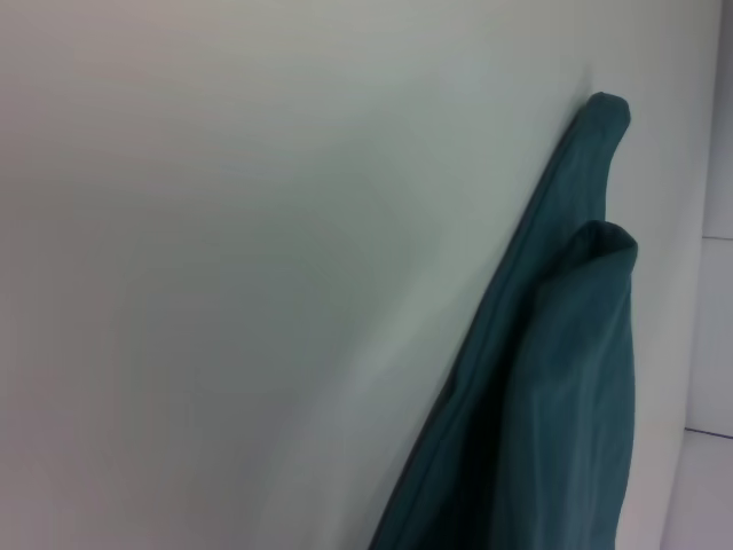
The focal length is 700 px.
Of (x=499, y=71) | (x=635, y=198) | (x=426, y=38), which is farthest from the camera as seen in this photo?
(x=635, y=198)

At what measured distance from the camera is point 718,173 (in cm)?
89.7

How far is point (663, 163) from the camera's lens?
0.534 meters

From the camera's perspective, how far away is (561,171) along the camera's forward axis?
0.871 feet

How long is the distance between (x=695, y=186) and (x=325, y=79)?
760 mm

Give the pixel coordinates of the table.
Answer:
(229, 288)

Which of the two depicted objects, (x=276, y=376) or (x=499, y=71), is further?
(x=499, y=71)

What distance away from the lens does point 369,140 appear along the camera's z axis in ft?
0.477

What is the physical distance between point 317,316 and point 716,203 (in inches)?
36.29

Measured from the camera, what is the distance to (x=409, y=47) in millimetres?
157

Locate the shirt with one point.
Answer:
(549, 389)

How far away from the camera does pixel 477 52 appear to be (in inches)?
7.50

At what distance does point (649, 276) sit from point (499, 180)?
0.374m

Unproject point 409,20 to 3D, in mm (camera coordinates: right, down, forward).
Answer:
(11, -58, 156)

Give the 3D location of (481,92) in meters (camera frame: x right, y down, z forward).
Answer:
(0.034, -0.053, 0.197)

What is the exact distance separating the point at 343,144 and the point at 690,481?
113.4 centimetres

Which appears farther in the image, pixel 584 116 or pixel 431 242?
pixel 584 116

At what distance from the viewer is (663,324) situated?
67.3 cm

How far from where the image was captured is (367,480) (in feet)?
0.546
